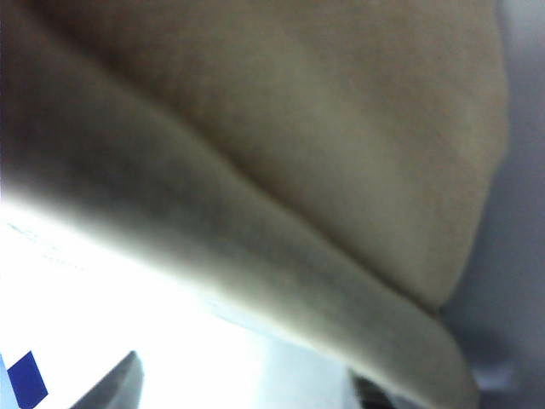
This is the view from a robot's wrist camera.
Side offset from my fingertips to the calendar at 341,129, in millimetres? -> Right 24 mm.
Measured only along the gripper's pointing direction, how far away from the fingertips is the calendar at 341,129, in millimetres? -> Approximately 27 mm.
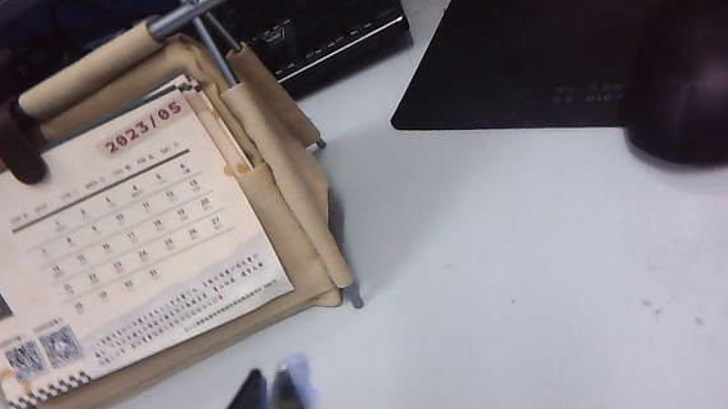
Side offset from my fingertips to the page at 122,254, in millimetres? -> Left 89 mm.
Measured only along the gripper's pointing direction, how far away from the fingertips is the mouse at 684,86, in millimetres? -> Approximately 161 mm.
